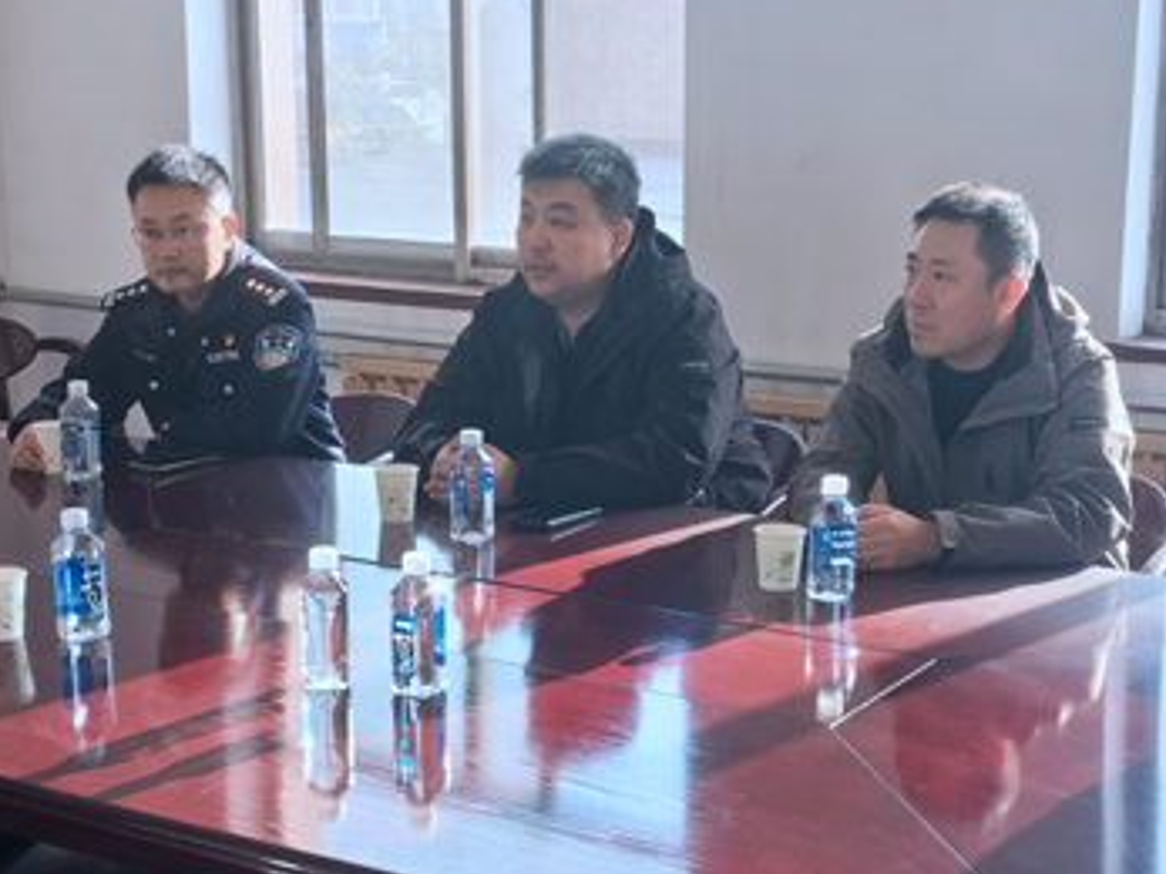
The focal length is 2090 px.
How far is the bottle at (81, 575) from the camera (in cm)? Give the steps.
Endpoints: (75, 506), (85, 642)
Actual size: about 16.9 cm
Size in pixels = sqrt((85 - 75)^2 + (642 - 506)^2) = 136 px
Distance = focal length * actual size / size in pixels = 2090 * 16.9 / 136 = 259.7 cm
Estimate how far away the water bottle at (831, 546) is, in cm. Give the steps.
Endpoints: (834, 473), (829, 602)
Actual size: about 17.4 cm
Size in pixels = sqrt((834 - 829)^2 + (602 - 473)^2) = 129 px
Distance = focal length * actual size / size in pixels = 2090 * 17.4 / 129 = 281.9 cm
